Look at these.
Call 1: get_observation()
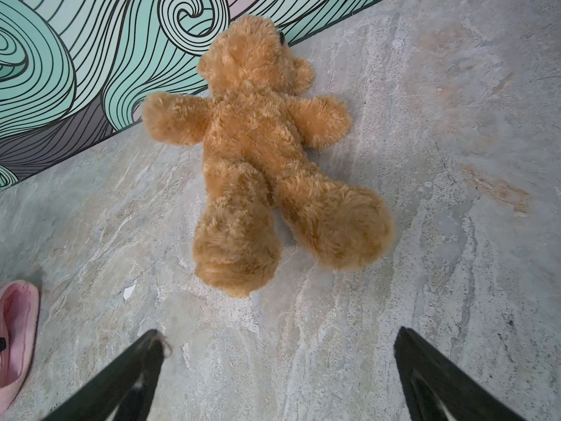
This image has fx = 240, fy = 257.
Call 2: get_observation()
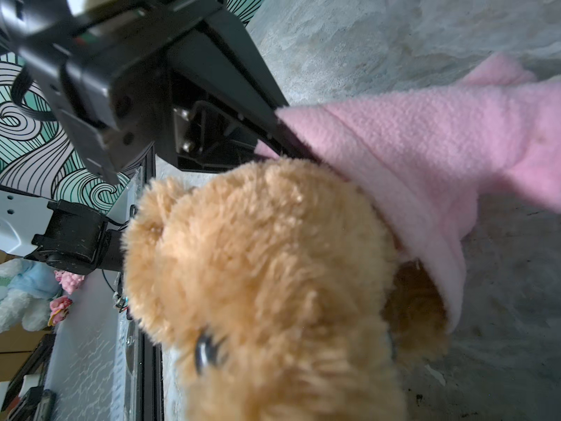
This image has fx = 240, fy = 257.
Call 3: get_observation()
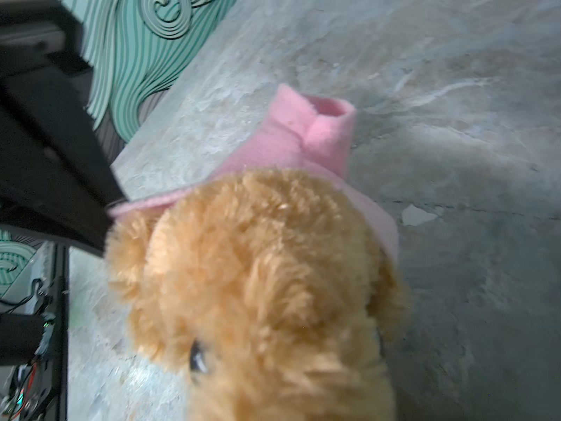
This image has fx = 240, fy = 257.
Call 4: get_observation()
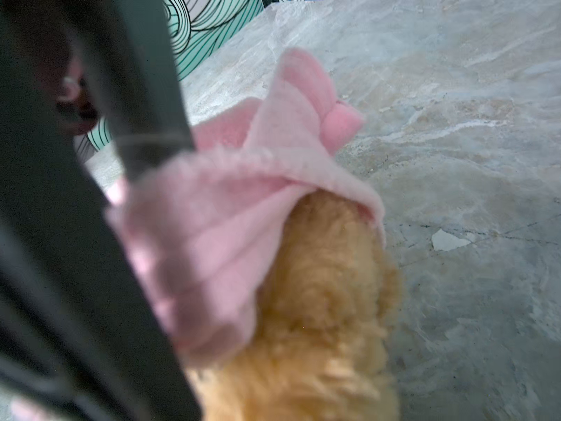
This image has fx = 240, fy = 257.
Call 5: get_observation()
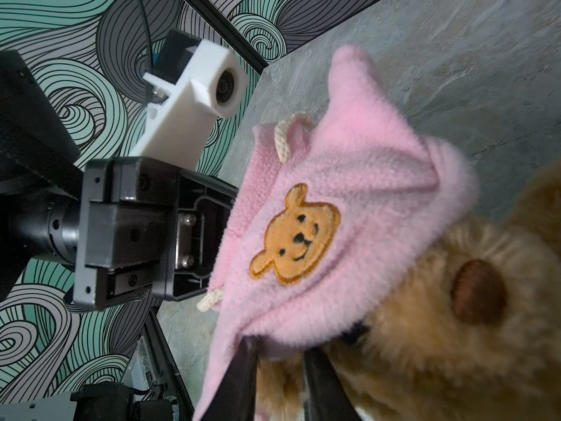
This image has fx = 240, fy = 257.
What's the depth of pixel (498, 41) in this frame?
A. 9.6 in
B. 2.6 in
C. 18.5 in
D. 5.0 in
A.
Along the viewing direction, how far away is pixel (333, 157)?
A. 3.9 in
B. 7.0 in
A.
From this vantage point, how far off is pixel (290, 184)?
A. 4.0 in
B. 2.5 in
A.
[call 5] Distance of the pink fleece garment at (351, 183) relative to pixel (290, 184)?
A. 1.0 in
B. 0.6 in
A.
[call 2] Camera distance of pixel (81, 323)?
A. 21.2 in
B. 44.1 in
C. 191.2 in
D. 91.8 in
A.
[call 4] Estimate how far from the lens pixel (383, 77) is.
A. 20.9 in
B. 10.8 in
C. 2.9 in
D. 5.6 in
B.
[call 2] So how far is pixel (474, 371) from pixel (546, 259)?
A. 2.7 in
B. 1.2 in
A.
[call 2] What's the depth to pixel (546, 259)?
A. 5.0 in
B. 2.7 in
A.
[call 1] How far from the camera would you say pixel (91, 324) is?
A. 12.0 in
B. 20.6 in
A.
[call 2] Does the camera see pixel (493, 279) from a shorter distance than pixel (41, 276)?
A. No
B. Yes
B.
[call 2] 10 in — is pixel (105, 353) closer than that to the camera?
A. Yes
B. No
B.
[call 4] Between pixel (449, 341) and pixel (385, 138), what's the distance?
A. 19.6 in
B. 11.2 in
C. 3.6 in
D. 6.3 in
D.
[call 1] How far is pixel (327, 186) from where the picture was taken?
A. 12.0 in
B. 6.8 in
B.
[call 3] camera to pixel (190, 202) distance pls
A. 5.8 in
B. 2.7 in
B.
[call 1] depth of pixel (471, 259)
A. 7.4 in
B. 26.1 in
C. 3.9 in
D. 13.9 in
A.
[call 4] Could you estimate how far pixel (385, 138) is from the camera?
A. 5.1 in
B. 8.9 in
B.
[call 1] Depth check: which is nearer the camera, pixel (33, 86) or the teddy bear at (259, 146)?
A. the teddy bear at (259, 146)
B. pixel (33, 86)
A.
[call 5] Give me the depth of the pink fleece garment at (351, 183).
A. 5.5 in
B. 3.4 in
B.
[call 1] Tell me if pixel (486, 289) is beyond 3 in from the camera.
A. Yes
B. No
A.
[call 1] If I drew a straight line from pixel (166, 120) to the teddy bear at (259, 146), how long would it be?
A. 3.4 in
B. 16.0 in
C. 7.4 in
A.
